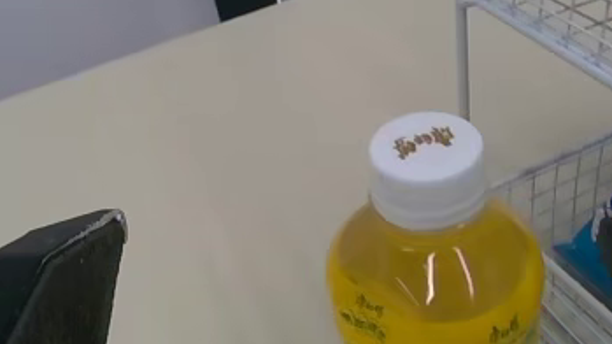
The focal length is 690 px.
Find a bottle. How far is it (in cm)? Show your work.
Pixel: (434, 343)
Edge pixels: (342, 337), (541, 301)
Size in pixels = sqrt((541 - 342)^2 + (337 - 301)^2) = 202 px
True size: about 5.6 cm
Distance = focal length * true size / size in pixels = 690 * 5.6 / 202 = 19.1 cm
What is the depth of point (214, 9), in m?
0.752
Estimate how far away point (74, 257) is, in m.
0.081
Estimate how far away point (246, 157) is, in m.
0.437
